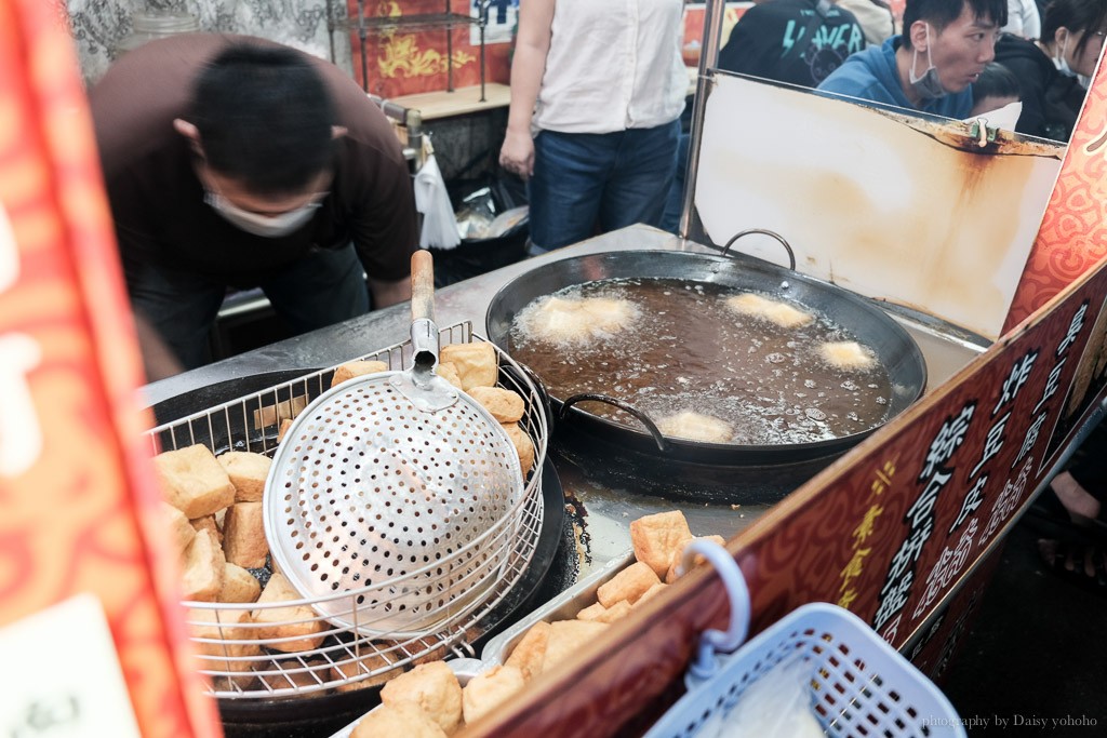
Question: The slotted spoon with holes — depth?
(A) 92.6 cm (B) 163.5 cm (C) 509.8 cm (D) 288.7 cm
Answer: (A) 92.6 cm

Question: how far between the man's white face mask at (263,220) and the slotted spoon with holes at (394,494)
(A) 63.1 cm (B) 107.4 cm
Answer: (A) 63.1 cm

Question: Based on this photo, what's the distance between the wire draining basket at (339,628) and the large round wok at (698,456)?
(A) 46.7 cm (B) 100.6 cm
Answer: (A) 46.7 cm

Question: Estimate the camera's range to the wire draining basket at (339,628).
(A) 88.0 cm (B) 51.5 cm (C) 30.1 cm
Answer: (A) 88.0 cm

